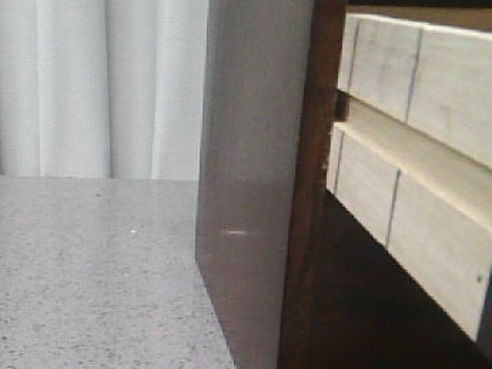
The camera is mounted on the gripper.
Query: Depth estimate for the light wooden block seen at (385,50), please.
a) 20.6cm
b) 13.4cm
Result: a)
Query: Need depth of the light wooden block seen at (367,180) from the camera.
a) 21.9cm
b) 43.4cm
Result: a)
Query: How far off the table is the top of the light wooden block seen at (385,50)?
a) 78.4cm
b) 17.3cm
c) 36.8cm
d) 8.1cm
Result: b)
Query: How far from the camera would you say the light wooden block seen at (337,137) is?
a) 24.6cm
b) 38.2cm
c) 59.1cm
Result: a)
